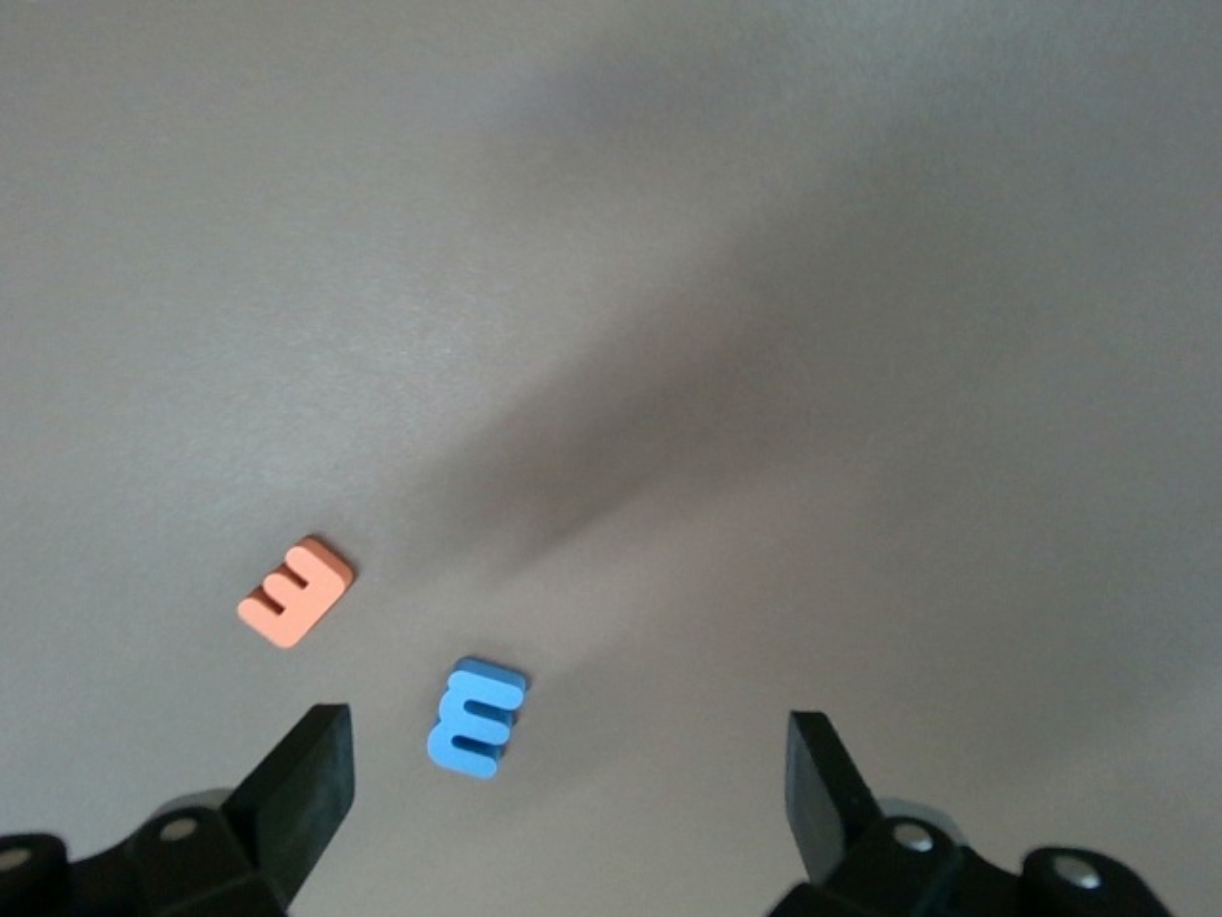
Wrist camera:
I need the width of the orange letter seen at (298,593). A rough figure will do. 2cm.
